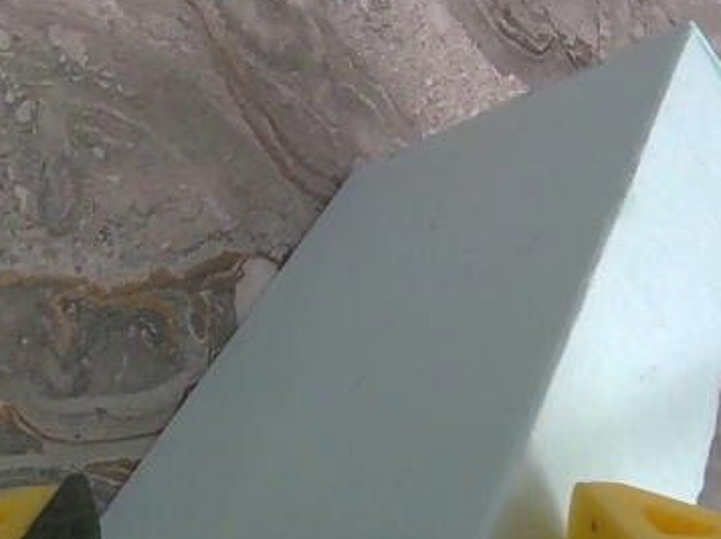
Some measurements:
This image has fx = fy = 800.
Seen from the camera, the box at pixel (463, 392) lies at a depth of 0.112 m.
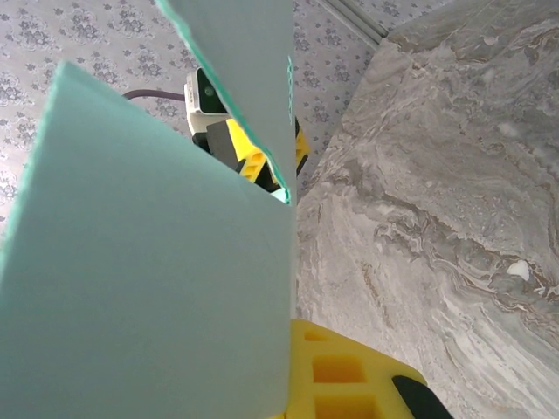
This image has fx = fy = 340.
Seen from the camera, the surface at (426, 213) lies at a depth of 0.464 m.
